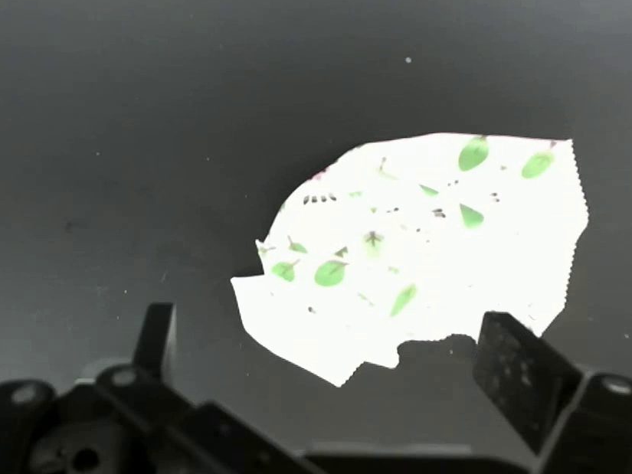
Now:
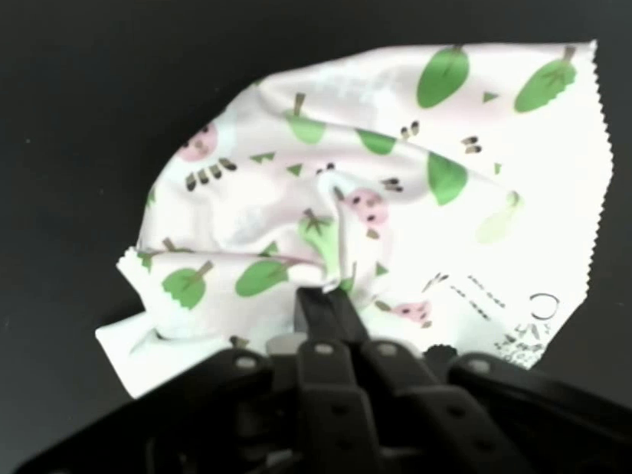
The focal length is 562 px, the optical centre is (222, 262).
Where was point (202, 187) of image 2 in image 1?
[315, 202]
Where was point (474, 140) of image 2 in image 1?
[495, 195]
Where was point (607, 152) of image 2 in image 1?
[581, 207]
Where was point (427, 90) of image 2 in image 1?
[464, 160]
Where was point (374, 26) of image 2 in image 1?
[434, 118]
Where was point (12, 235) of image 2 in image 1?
[185, 220]
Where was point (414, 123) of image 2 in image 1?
[456, 181]
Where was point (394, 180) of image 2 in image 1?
[440, 210]
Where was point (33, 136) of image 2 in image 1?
[214, 159]
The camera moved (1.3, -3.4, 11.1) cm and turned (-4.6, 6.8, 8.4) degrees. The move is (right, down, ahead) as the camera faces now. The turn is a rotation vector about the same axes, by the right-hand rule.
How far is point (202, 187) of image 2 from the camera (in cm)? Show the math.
In image 1: (315, 202)
Lens distortion: small
With the camera's turn undone = (315, 202) rotated by (4.6, -6.8, -8.4) degrees = (235, 149)
Shift in y = 149 - 187 = -38 px
Pixels from centre = 149 - 262 = -113 px
Depth = (focal length * move down - pixels from centre * move ahead) / shift = (562 * (-3.4) - (-113) * 11.1) / (-38) = (-1910.8 - (-1254.3)) / (-38) = -656.5 / (-38) = 17.3 cm
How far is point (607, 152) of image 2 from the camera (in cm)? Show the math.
In image 1: (581, 207)
Lens distortion: small
With the camera's turn undone = (581, 207) rotated by (4.6, -6.8, -8.4) degrees = (484, 121)
Shift in x = 484 - 607 = -123 px
Pixels from centre = 484 - 222 = 262 px
Depth = (focal length * move right - pixels from centre * move ahead) / shift = (562 * 1.3 - 262 * 11.1) / (-123) = (730.6 - 2908.2) / (-123) = -2177.6 / (-123) = 17.7 cm
